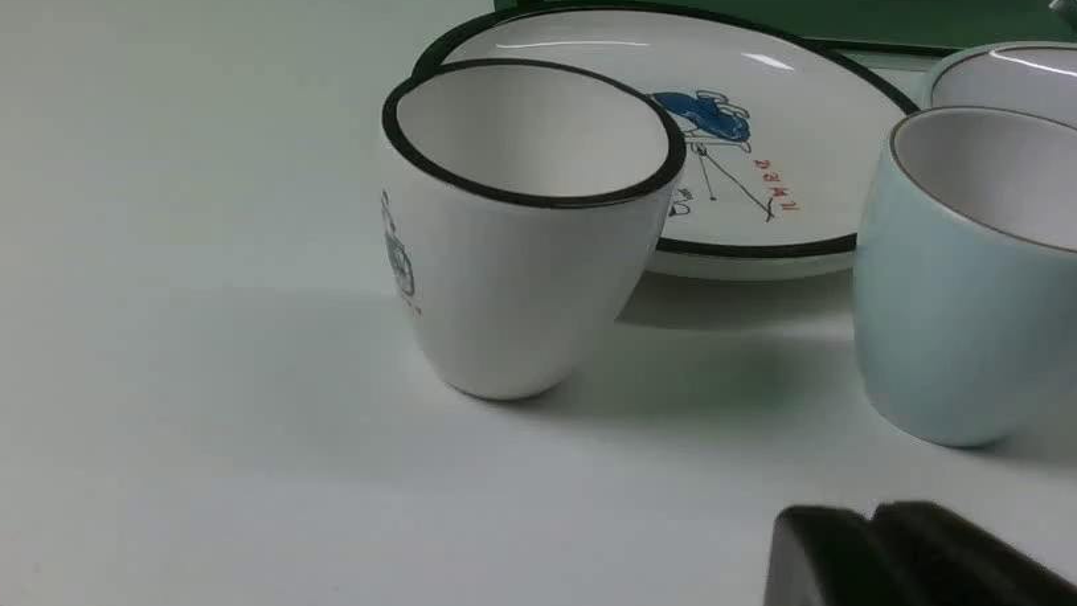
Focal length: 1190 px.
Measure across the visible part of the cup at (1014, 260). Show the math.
True size ≈ 9.2 cm
Endpoints: (958, 446), (1057, 122)
Size in pixels = √((1057 − 958)² + (446 − 122)²) = 339 px
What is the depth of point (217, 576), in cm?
27.8
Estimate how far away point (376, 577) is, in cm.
28.1
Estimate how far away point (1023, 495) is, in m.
0.318
